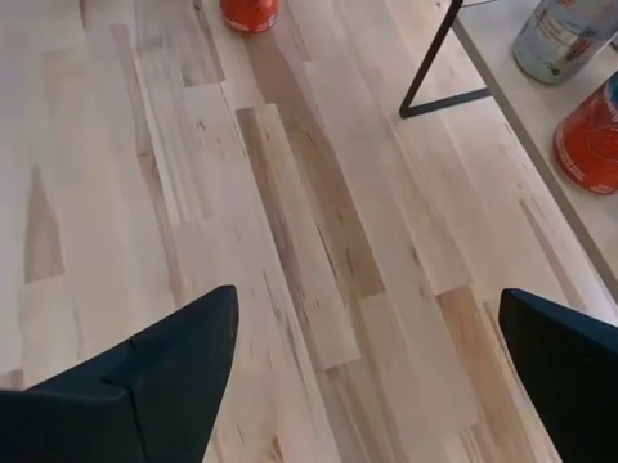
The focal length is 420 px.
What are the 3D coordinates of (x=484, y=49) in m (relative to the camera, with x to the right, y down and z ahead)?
(0.139, -0.144, 0.319)

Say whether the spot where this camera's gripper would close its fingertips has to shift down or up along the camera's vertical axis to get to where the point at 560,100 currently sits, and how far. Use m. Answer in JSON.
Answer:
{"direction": "up", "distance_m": 0.119}

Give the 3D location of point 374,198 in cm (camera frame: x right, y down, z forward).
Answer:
(6.8, -3.4, 43.0)

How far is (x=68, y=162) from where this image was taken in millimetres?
416

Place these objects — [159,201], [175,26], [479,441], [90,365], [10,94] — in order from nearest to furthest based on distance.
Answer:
[90,365] < [479,441] < [159,201] < [10,94] < [175,26]

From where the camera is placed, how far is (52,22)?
474 millimetres

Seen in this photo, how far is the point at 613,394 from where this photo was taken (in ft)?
0.216

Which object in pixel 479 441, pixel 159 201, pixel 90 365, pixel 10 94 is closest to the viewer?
pixel 90 365

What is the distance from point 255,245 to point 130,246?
0.112 metres

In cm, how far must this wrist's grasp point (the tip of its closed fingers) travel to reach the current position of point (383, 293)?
29.5

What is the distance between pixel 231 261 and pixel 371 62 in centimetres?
29.0

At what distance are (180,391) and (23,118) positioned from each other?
1.508ft

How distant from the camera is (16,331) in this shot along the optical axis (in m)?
0.359

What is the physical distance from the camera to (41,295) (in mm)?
371

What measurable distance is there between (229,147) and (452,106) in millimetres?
262

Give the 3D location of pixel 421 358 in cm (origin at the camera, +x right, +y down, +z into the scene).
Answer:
(10.4, 11.6, 37.6)

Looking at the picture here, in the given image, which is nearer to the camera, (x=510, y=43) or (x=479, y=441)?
(x=510, y=43)

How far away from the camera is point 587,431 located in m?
0.072

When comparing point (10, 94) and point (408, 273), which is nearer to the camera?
point (408, 273)

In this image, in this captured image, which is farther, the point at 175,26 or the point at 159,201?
the point at 175,26

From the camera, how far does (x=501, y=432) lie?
359 millimetres

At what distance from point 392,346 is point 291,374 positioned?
9.4 centimetres

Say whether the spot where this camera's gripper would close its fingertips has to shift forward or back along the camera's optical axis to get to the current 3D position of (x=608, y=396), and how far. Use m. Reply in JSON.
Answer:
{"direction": "back", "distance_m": 0.041}

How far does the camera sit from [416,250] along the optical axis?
1.356 feet

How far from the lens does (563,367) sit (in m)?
0.078

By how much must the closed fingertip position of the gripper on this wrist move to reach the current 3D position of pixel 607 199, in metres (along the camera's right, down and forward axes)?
(0.192, -0.041, 0.170)

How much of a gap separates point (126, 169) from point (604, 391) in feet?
1.404
